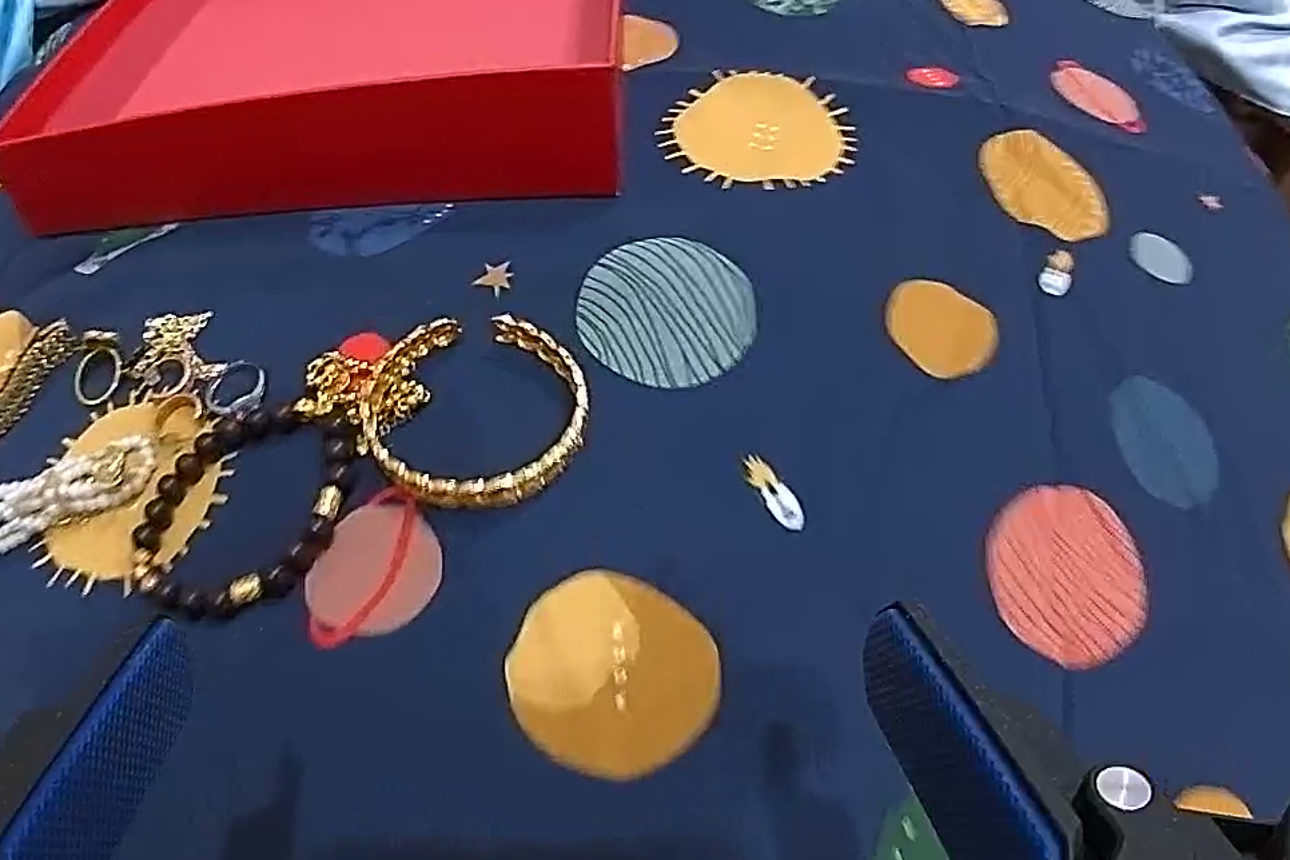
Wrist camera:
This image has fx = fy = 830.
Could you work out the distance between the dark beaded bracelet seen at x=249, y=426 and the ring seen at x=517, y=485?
8.0 centimetres
